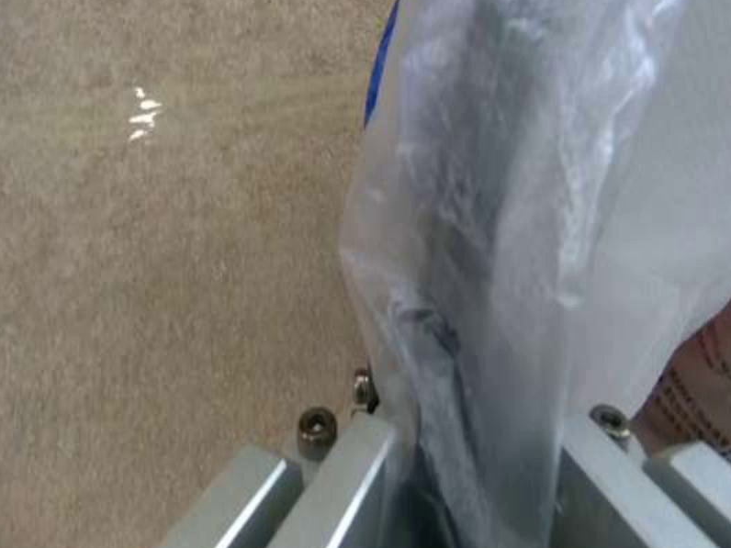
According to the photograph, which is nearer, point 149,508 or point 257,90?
point 149,508

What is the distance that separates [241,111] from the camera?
393 millimetres

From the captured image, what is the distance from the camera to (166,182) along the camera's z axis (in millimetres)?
373

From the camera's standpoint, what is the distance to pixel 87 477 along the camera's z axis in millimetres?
320

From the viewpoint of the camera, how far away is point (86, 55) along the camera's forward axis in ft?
1.288

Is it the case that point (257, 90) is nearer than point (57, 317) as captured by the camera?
No

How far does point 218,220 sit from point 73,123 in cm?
13.4

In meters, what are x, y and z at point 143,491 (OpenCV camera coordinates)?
(-0.156, 0.116, 0.321)

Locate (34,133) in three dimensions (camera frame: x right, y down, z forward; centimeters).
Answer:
(-26.6, -8.5, 37.4)

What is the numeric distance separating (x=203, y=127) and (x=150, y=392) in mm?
168

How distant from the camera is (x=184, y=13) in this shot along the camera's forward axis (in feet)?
1.344

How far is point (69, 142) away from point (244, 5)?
0.564ft

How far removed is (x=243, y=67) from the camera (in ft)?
1.321

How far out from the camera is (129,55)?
39.6 cm

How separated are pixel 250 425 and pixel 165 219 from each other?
0.465 ft

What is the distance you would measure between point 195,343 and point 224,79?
0.175m

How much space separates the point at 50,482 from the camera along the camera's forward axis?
0.318m

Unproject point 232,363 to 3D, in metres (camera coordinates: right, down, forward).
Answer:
(-0.100, 0.051, 0.346)

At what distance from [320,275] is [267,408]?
8.8 cm

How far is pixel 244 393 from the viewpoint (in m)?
0.341

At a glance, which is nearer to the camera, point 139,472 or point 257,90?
point 139,472
